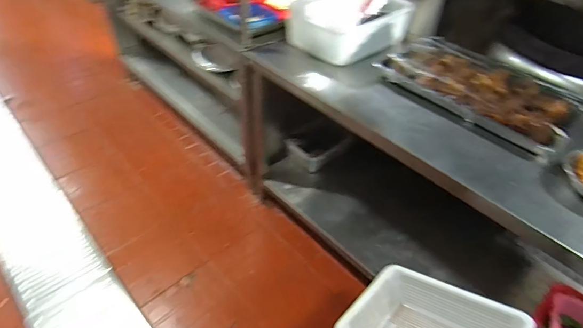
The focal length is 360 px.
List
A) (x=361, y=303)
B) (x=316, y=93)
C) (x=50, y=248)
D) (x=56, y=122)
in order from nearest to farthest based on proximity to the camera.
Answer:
(x=361, y=303), (x=316, y=93), (x=50, y=248), (x=56, y=122)

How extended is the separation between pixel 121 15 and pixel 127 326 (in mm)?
1761

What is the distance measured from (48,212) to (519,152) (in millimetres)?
2045

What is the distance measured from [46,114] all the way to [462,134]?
2.46 metres

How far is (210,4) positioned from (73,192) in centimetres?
117.6

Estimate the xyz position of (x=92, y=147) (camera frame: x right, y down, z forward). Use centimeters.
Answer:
(-114.5, -9.8, 216.1)

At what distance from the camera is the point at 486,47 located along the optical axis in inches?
59.19

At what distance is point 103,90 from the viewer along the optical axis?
256.9 cm

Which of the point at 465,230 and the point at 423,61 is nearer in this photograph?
the point at 423,61

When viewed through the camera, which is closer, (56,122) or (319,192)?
(319,192)

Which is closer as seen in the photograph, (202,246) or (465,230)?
(465,230)

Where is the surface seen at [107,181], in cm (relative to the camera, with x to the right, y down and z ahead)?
(-95.9, 8.8, 195.5)

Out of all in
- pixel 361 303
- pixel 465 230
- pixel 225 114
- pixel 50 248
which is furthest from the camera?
pixel 225 114

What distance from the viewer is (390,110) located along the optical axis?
115.6cm

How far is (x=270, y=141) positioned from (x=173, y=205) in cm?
57.4

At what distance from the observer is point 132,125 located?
2.32 m

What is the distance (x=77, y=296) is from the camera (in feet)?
4.85

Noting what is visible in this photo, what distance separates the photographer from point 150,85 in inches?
99.32

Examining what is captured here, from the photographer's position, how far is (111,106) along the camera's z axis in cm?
244.6

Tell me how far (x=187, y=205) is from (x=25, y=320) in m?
0.72

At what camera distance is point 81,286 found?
1.51 m

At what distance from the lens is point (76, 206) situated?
184.3 centimetres

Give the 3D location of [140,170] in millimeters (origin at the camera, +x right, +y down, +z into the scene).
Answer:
(-821, 33, 2027)
